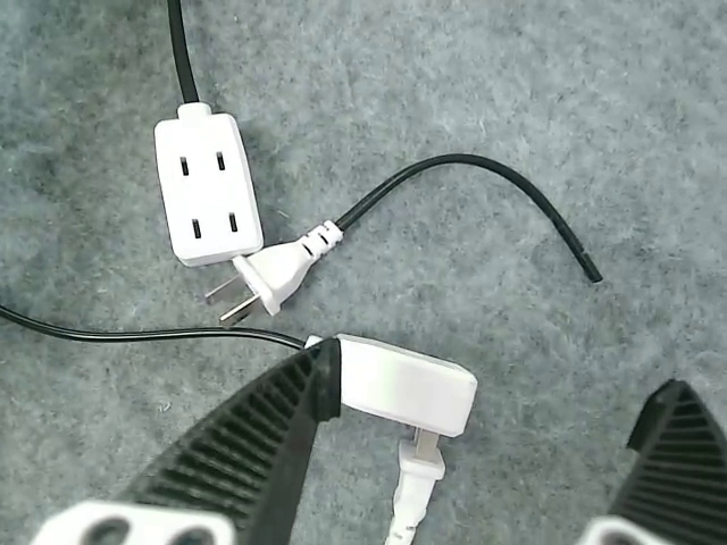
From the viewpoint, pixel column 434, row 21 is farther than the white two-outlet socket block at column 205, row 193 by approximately 0.035 metres.
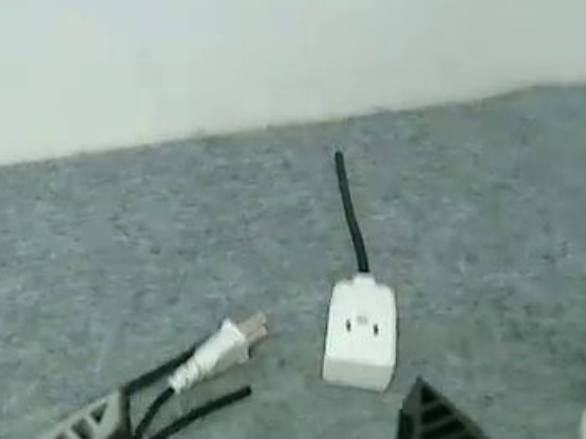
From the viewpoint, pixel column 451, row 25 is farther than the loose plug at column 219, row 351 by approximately 0.177 metres.
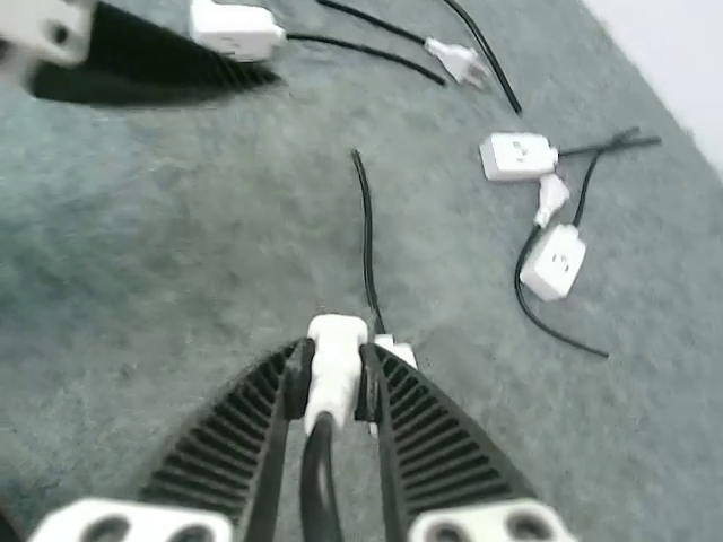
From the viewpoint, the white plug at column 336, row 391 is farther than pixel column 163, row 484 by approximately 0.032 metres.
